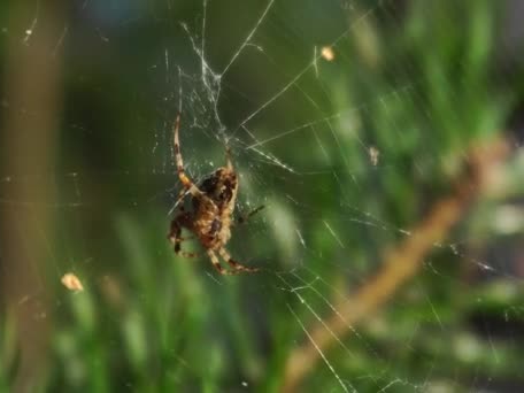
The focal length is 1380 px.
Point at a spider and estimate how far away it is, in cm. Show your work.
Pixel: (208, 212)
Opposite edges: (179, 114), (222, 274)
Span in the image = sqrt((222 - 179)^2 + (274 - 114)^2) = 166 px
True span: about 2.5 cm
Depth = focal length * true span / span in the image = 1380 * 2.5 / 166 = 20.8 cm
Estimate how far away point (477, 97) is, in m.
0.140
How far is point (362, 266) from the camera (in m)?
0.144
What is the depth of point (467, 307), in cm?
14.0
